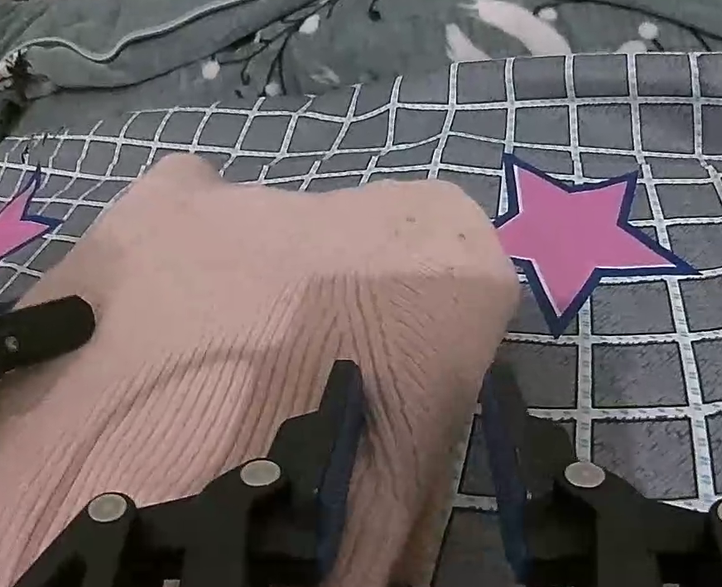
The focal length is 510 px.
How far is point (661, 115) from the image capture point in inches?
10.80

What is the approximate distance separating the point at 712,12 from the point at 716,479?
1.030 ft

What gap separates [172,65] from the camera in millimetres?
442

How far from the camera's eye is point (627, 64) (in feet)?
0.909

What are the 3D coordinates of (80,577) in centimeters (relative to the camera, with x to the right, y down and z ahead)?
(-4.5, 4.5, 6.2)

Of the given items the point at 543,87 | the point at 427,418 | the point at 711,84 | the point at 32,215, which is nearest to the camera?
the point at 427,418

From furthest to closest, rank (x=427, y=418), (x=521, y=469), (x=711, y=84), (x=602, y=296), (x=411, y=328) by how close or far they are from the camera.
1. (x=711, y=84)
2. (x=602, y=296)
3. (x=411, y=328)
4. (x=427, y=418)
5. (x=521, y=469)

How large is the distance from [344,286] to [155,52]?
40.7 cm

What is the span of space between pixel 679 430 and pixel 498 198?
16.6 cm

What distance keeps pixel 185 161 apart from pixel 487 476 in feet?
0.848

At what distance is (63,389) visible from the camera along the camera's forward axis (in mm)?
154

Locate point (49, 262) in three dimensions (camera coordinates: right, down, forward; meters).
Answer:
(-0.238, -0.018, 0.336)

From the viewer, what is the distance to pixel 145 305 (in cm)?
19.3

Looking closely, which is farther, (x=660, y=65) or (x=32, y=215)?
(x=32, y=215)

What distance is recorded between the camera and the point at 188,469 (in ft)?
0.412

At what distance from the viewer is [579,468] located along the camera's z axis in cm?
8.0

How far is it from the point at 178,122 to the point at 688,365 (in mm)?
417

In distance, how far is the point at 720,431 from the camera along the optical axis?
140 mm

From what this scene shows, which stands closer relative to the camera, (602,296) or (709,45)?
(602,296)

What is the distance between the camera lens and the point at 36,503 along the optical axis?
113mm

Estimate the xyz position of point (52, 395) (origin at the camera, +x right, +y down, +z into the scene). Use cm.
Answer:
(-10.8, 3.7, 15.2)

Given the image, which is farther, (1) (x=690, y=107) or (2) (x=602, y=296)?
(1) (x=690, y=107)

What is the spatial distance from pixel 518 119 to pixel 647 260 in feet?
0.489
